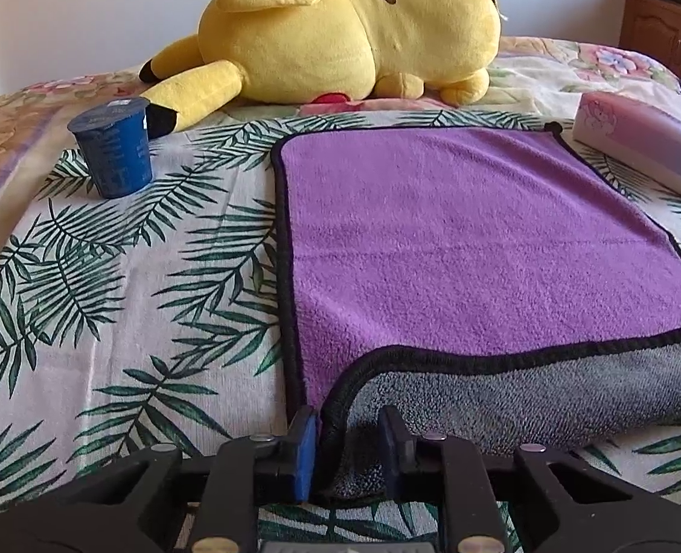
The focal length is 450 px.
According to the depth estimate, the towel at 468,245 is 26 centimetres from the camera.
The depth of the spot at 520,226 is 28 centimetres.
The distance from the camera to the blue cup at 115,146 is 30 centimetres.
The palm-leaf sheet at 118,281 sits 25 centimetres from the camera.
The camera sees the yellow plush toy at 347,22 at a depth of 47 centimetres.
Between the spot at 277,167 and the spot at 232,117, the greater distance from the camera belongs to the spot at 232,117.
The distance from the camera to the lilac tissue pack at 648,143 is 35 centimetres.
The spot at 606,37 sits 142 centimetres from the camera.
